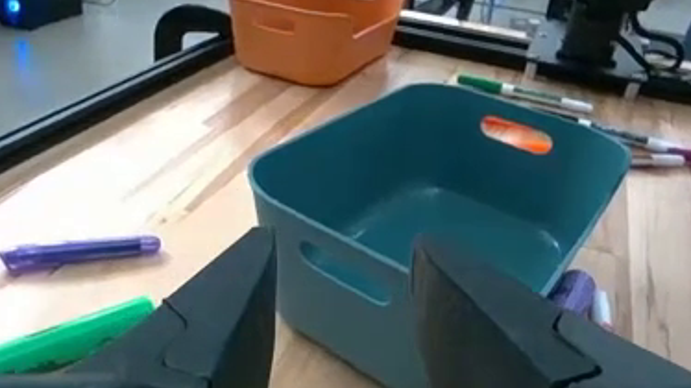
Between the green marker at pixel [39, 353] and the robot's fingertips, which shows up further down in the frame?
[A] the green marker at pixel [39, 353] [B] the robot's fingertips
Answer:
[A]
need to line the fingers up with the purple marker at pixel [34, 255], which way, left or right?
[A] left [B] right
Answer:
[A]
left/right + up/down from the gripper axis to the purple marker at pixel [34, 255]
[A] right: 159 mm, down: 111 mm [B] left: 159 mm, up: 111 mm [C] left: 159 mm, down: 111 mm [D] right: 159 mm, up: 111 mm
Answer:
[C]
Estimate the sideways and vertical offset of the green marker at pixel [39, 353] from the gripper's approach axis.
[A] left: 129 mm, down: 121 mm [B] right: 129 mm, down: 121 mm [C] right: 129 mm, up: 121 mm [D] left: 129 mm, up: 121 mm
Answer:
[A]
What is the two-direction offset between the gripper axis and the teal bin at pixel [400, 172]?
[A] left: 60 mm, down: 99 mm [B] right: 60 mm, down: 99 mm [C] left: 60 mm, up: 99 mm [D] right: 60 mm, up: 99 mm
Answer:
[B]
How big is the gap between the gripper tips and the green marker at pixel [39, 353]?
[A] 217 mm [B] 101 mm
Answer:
[A]
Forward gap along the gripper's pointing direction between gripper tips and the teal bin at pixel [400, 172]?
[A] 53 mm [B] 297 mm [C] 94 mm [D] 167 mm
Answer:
[B]
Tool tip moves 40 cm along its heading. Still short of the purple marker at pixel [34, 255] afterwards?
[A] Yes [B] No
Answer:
[B]
